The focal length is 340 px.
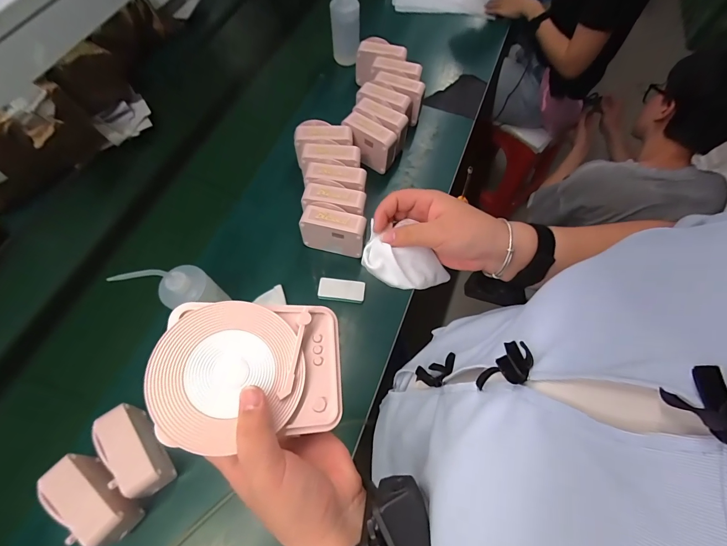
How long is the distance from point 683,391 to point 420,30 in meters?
1.282

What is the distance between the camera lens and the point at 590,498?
16.7cm

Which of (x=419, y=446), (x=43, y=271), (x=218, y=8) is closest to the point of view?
(x=419, y=446)

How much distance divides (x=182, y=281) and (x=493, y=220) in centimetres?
44.7

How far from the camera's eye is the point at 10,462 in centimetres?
72.9

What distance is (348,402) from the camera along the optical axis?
603mm

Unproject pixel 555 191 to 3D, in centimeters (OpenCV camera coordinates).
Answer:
(54.3, -22.9, 96.3)

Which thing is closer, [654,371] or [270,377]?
[654,371]

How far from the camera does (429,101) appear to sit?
886 millimetres

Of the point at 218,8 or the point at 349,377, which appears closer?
the point at 349,377

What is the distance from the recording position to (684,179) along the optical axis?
832mm

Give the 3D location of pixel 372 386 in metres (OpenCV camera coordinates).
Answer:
(0.016, 0.208, 0.624)

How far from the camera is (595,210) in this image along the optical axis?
899 mm

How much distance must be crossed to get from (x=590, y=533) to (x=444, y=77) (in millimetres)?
1030

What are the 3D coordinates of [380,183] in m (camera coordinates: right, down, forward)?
(0.040, -0.212, 0.809)

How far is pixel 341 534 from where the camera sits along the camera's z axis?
22.7 centimetres

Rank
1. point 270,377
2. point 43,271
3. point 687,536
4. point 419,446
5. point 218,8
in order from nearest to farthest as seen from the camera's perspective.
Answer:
point 687,536 < point 270,377 < point 419,446 < point 43,271 < point 218,8

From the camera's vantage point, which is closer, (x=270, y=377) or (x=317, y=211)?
(x=270, y=377)

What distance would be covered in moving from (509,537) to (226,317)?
21.7 centimetres

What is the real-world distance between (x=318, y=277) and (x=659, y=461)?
590 millimetres

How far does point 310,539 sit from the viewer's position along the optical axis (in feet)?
0.721

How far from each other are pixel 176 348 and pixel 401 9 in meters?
1.238

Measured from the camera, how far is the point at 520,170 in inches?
57.94
